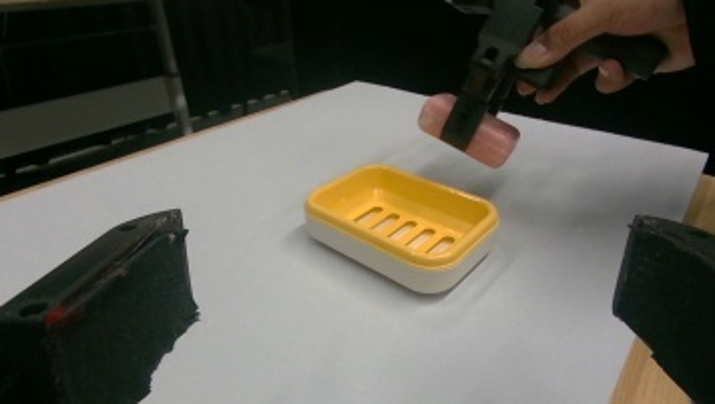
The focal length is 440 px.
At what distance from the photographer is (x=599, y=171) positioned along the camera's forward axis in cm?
44.8

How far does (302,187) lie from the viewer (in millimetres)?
426

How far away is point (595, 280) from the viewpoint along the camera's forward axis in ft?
0.989

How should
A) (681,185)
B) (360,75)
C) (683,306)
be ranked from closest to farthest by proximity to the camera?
(683,306) → (681,185) → (360,75)

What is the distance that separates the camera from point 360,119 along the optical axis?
595mm

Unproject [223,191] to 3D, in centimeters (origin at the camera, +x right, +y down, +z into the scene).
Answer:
(-12.9, -1.0, 42.4)

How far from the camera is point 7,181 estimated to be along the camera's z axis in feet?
5.928

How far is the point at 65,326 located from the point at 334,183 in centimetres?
29.9

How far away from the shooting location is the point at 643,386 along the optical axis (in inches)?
8.94

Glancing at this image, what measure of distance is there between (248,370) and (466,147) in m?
0.217

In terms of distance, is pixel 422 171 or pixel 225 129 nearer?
pixel 422 171

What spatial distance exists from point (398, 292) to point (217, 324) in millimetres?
119

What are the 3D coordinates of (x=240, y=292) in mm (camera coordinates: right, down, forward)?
(-80, 62, 297)

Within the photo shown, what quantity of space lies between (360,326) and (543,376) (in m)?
0.107

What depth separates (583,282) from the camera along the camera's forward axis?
29.9 cm

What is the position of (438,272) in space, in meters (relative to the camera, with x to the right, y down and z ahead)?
(0.051, 0.044, 0.270)

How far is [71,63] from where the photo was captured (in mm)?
1746

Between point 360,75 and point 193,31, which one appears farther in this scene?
point 193,31

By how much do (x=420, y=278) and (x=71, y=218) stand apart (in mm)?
317

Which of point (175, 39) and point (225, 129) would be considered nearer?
point (225, 129)

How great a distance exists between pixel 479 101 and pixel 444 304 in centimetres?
14.5

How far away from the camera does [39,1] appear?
1063 mm

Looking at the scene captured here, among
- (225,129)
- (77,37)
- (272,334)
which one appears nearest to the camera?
(272,334)
